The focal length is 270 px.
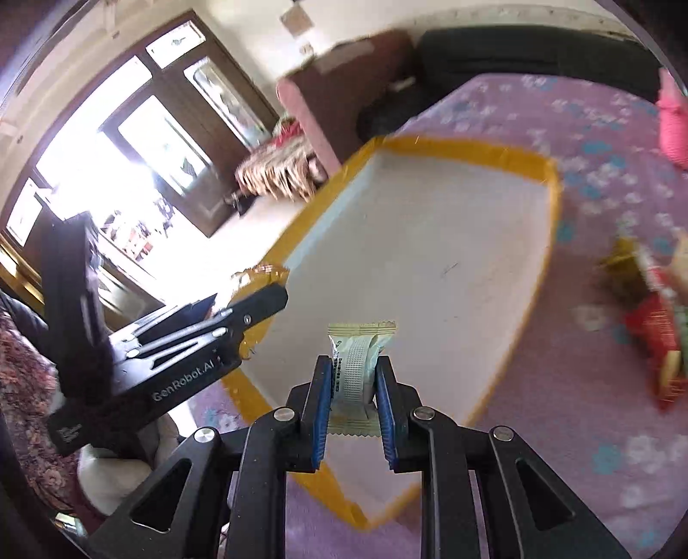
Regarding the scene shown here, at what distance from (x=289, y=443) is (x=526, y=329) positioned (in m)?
0.167

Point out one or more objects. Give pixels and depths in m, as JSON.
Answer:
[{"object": "small white snack packet", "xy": [357, 366], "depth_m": 0.107}]

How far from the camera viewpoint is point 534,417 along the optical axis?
0.123 m

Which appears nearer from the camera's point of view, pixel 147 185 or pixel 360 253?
pixel 360 253

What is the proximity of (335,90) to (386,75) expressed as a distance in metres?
0.392

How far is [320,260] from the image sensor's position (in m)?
0.276

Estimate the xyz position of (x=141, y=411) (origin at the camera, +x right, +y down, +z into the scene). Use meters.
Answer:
(-0.092, 0.051, 0.081)

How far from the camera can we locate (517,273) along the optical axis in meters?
0.175

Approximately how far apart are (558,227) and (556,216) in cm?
4.7

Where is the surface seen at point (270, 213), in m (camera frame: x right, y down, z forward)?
(-0.718, -0.729, 2.204)

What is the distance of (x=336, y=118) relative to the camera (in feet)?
3.655

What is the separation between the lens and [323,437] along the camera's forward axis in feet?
0.253

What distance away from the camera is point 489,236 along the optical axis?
20.3 centimetres

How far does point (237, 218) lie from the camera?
8.509 feet

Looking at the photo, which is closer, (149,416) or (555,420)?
(149,416)

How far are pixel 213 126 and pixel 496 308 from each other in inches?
128.19

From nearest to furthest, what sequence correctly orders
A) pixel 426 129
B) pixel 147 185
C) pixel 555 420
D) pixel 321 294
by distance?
pixel 555 420, pixel 321 294, pixel 426 129, pixel 147 185

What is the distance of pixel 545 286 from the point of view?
16.1 cm
